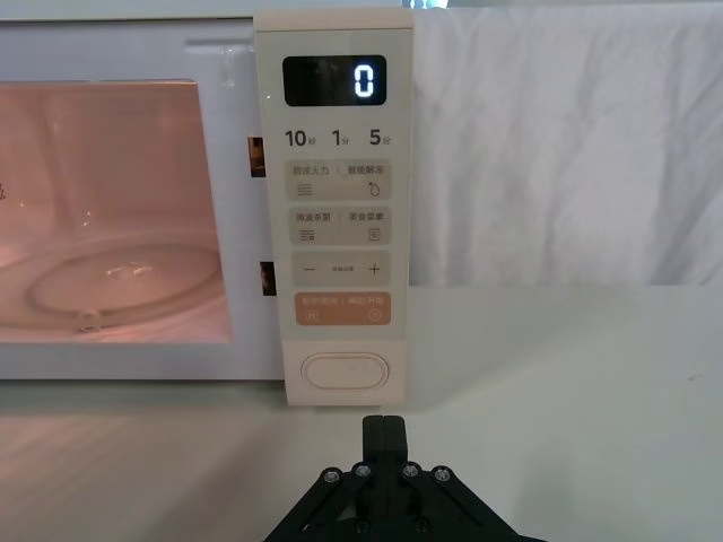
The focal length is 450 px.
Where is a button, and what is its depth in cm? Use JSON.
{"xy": [345, 373], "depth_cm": 29.1}
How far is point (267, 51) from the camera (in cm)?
21.9
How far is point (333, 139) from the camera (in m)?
0.23
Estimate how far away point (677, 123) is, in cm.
50.8
